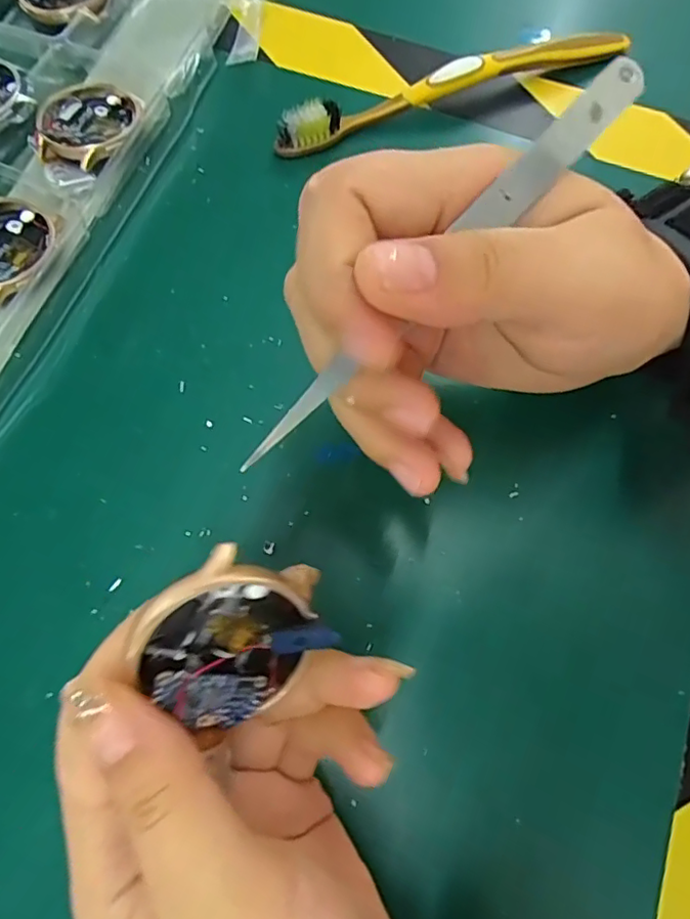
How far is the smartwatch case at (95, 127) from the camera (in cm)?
26.2
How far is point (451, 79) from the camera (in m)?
0.268
